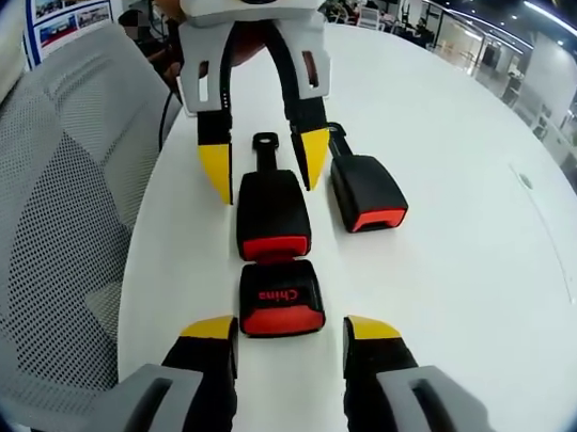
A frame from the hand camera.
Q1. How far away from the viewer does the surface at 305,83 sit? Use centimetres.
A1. about 13.3 cm

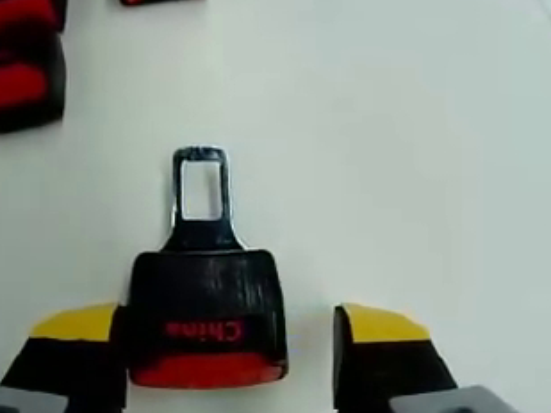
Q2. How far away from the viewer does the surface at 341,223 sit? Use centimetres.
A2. about 16.1 cm

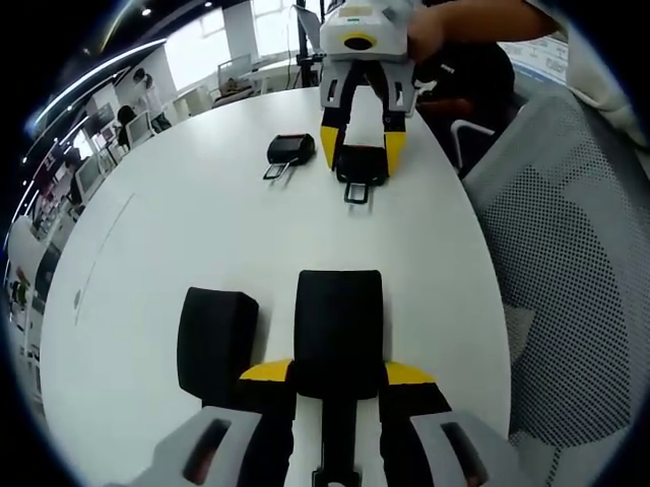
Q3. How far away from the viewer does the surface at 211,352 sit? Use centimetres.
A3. about 10.4 cm

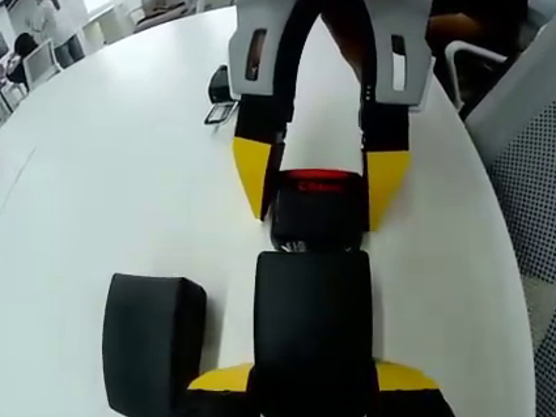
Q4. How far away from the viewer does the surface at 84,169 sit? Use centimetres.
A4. about 23.2 cm

